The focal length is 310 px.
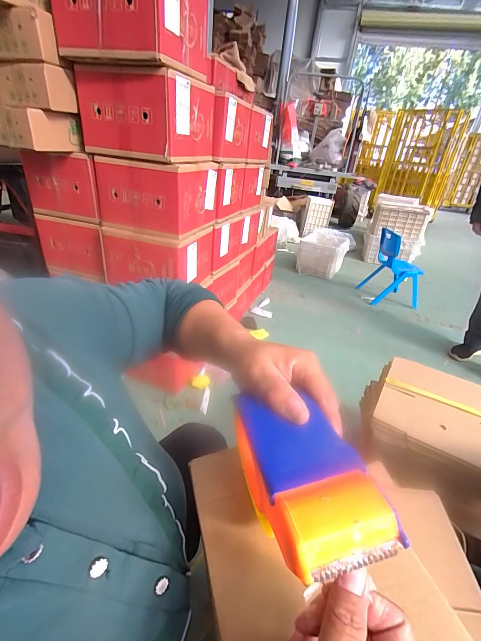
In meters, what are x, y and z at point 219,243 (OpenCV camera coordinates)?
(-0.088, -0.321, 1.299)

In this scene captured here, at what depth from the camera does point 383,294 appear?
2311 mm

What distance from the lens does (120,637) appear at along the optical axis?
20.4 cm

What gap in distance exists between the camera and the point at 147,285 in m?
0.415

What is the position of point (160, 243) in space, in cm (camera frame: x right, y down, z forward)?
(-25.9, -24.8, 101.6)

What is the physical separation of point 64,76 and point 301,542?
1184 millimetres

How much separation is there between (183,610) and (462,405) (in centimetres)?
84.5

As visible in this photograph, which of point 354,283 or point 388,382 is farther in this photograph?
point 354,283

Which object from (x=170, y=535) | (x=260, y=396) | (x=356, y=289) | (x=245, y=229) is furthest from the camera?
(x=356, y=289)

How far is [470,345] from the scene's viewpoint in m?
1.821

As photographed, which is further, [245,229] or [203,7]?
[245,229]

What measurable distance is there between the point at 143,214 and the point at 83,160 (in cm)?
24.5

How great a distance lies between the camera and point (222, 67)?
175.2cm

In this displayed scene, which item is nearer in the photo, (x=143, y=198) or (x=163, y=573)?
(x=163, y=573)

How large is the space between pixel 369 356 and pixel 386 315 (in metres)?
0.386

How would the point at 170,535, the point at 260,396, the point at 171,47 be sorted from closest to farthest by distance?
1. the point at 260,396
2. the point at 170,535
3. the point at 171,47

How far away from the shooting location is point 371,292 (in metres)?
2.538

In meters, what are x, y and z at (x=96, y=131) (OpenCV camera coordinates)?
(-0.429, -0.562, 0.933)

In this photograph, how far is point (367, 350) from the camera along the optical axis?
202.0cm

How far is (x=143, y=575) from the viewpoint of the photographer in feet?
0.784

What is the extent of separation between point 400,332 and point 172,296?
196.9cm

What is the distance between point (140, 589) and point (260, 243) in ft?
6.012

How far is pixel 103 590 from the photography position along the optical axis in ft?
0.689
